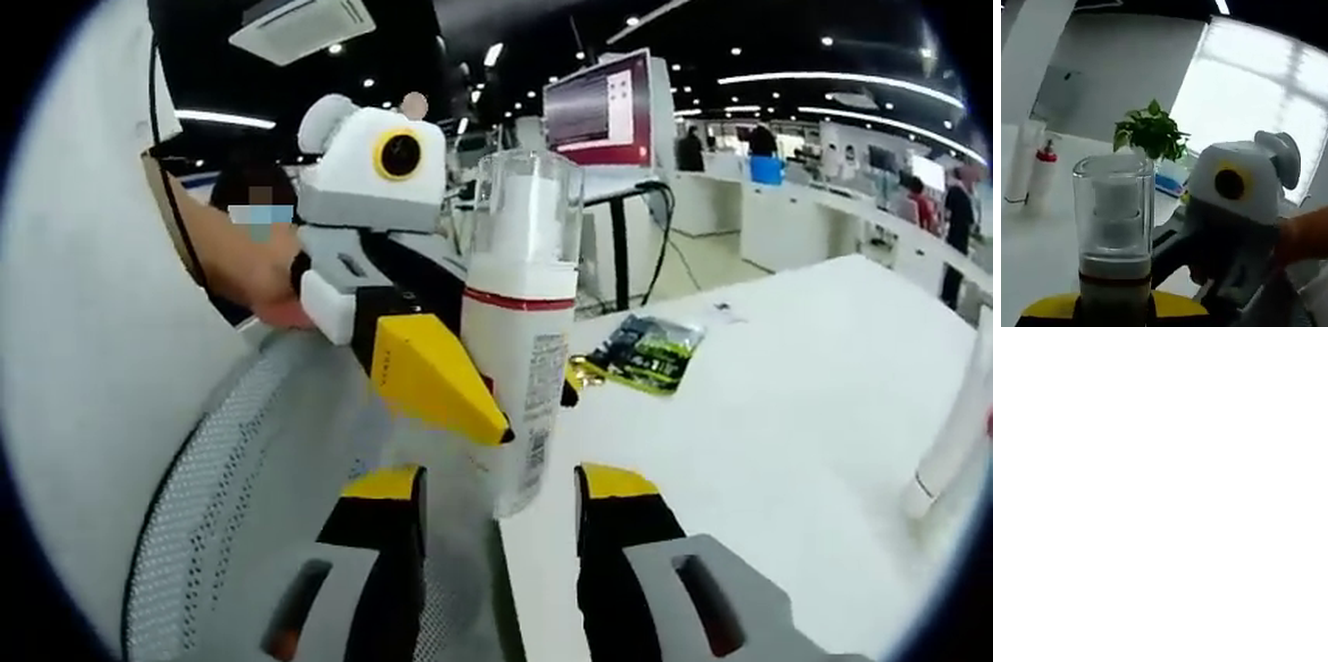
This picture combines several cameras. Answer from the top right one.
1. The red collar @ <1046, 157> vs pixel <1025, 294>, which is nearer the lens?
Pixel <1025, 294>.
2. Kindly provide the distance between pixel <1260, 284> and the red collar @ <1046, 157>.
Approximately 39.1cm.
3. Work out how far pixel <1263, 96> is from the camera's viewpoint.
Approximately 247.4cm.
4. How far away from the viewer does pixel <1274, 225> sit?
Approximately 15.8cm.
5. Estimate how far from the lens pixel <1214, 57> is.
Approximately 267.6cm.
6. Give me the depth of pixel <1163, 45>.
Approximately 284.9cm.
